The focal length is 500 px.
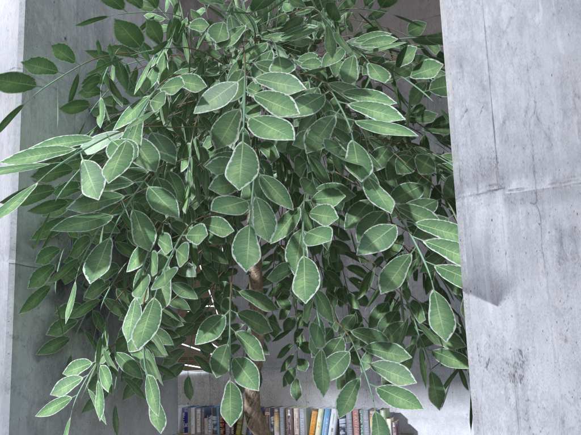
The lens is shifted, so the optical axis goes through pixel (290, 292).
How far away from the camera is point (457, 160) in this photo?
60 centimetres

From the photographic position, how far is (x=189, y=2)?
5.12m

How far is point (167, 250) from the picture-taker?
26.5 inches

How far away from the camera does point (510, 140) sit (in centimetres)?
58

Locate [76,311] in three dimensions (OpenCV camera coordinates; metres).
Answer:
(-0.33, 0.03, 0.77)

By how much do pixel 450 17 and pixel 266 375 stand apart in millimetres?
3906

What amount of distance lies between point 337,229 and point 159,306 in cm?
83

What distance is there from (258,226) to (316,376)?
0.21 metres

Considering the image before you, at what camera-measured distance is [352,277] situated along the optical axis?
50.8 inches

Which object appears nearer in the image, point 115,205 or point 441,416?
point 115,205

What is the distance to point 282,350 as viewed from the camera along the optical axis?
1.35 m

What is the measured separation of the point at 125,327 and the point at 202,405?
4.05 metres

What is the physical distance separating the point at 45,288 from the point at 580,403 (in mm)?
800

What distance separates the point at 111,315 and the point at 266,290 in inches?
16.4

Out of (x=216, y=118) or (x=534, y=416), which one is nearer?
(x=534, y=416)

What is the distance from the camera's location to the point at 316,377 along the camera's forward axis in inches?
24.9

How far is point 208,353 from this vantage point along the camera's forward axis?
126cm

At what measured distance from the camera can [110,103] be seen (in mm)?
1079

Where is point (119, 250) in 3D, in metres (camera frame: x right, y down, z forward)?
(-0.35, -0.09, 1.03)

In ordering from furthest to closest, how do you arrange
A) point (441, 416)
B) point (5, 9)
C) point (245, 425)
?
1. point (245, 425)
2. point (441, 416)
3. point (5, 9)

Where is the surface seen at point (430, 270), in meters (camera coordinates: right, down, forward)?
(0.21, -0.03, 0.74)

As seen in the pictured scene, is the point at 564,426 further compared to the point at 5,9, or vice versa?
the point at 5,9

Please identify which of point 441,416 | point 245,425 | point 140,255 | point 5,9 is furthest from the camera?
point 245,425
